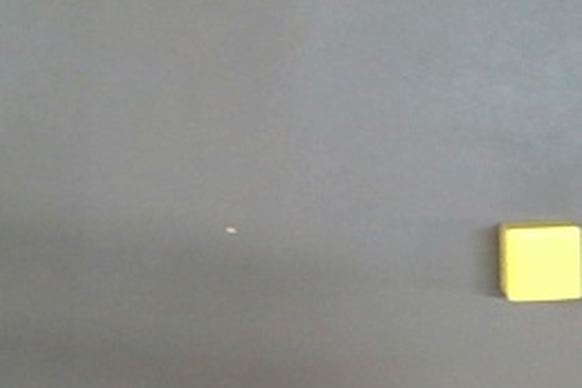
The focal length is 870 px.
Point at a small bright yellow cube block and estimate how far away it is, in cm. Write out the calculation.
Pixel: (542, 254)
Opposite edges: (541, 225), (541, 301)
Span in pixels = 301 - 225 = 76 px
Actual span: about 5.1 cm
Depth = focal length * actual span / span in pixels = 870 * 5.1 / 76 = 58.4 cm
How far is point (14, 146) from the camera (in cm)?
62.3
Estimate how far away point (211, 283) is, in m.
0.64
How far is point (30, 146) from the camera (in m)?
0.62
